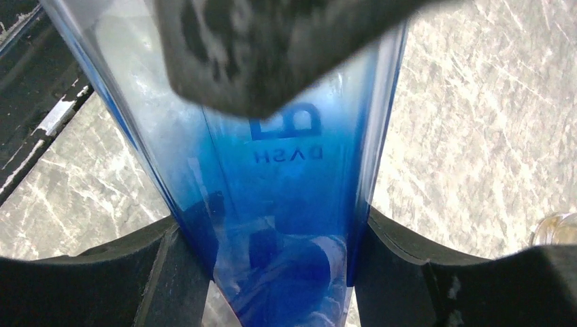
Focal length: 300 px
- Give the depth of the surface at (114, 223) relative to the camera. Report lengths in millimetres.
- Looking through the camera, the surface at (114, 223) is about 232 millimetres away.
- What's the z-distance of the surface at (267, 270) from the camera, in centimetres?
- The camera sees the surface at (267, 270) at a depth of 10.5 centimetres.
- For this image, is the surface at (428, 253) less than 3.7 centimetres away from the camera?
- No
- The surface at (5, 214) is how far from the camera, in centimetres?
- The surface at (5, 214) appears at a camera distance of 21.7 centimetres.
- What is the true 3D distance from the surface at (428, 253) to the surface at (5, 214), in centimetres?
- The segment joining the surface at (428, 253) and the surface at (5, 214) has a length of 28.7 centimetres.
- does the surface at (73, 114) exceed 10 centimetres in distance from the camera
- Yes
